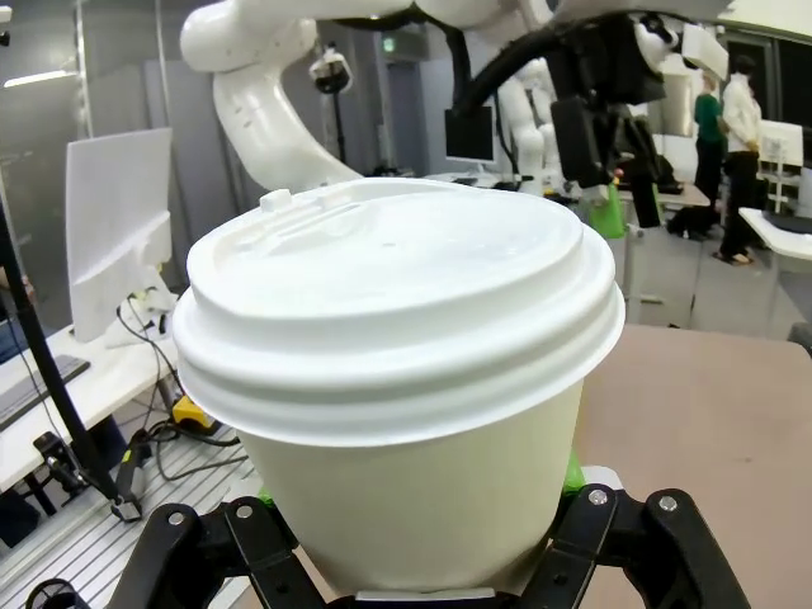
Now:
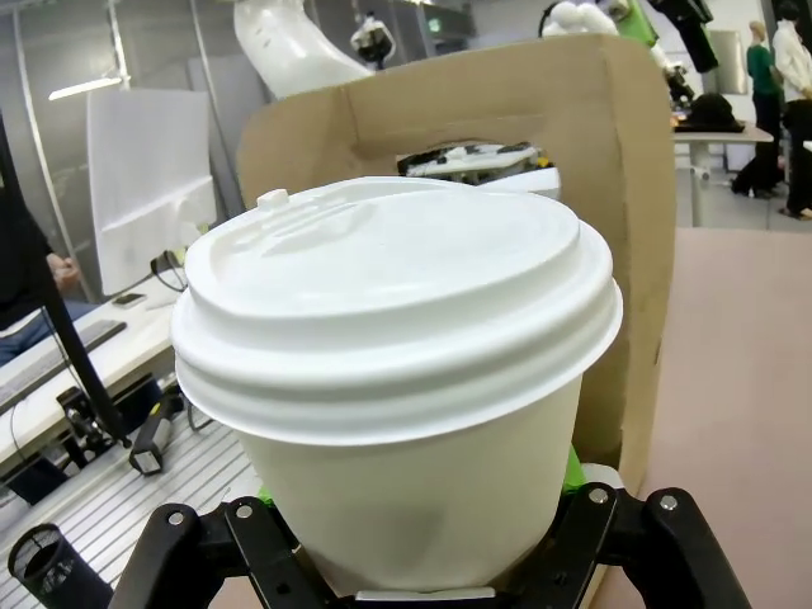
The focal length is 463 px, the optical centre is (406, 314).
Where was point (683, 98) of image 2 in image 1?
[623, 154]
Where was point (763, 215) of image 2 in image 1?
[695, 257]
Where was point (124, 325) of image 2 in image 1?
[88, 365]
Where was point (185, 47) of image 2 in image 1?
[144, 49]
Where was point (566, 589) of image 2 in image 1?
on the gripper
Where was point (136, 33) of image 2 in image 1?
[98, 32]
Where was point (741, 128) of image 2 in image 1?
[680, 190]
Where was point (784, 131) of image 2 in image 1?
[724, 177]
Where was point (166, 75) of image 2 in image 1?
[123, 78]
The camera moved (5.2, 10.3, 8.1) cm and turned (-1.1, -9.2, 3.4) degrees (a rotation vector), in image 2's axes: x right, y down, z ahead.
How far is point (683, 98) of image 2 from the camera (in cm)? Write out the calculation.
Same point in image 1: (623, 154)
Lens distortion: too large to triangulate
Estimated depth ≈ 158.6 cm
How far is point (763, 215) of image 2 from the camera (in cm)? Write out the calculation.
Same point in image 1: (695, 257)
Lens distortion: too large to triangulate
Estimated depth ≈ 303.8 cm
